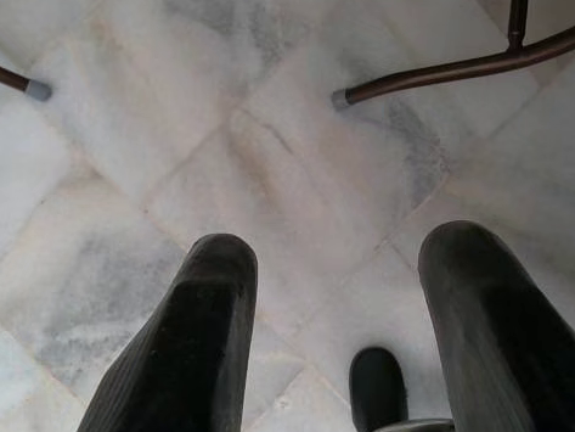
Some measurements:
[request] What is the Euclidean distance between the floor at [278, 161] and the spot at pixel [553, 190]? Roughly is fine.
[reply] I get 15 inches.
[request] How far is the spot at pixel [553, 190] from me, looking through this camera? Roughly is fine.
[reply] 26 inches, roughly.
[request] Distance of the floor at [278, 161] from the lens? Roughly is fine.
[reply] Maybe 27 inches.
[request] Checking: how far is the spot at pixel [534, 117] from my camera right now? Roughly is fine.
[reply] It's 26 inches away.
